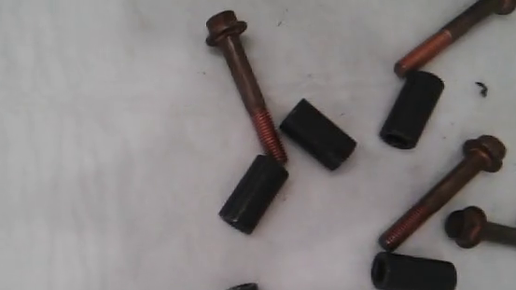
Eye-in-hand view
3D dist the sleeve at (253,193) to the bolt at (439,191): 89 mm
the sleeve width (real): 17 mm
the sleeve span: 35 mm
